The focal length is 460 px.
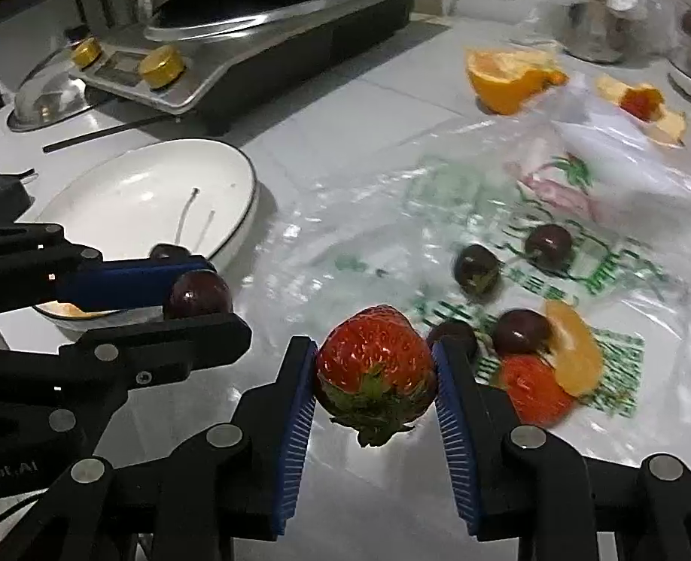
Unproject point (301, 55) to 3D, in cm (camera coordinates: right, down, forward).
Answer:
(-4.7, -22.3, 42.2)

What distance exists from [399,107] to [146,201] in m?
0.242

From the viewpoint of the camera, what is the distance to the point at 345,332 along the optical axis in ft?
0.374

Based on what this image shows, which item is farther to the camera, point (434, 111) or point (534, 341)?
point (434, 111)

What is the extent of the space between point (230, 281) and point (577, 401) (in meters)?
0.202

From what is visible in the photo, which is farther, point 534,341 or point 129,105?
point 129,105

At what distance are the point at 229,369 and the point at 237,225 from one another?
82mm

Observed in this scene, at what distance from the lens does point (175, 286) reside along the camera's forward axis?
0.149 m

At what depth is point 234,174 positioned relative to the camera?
12.60 inches

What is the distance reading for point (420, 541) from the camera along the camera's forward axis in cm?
16.4

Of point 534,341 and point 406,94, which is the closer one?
point 534,341

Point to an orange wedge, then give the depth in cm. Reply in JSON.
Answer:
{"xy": [576, 349], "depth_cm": 18.4}

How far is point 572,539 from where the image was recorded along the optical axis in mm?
54

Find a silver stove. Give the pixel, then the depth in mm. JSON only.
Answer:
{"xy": [232, 54], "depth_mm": 345}

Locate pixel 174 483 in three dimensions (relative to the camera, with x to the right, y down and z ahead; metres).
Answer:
(-0.029, 0.035, 0.069)

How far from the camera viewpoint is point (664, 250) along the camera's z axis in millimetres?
214

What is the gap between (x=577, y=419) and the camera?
0.615 feet

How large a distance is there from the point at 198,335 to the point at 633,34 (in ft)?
1.866

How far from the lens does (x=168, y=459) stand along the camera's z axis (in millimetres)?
75
